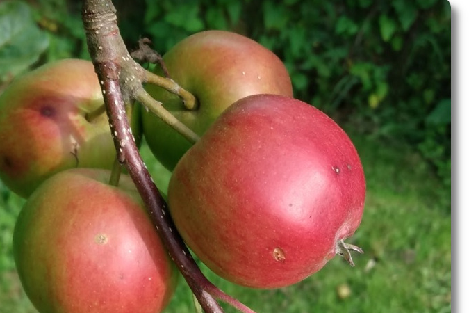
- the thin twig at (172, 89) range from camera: 357 mm
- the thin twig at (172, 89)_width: 4 mm
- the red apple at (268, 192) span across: 66 mm
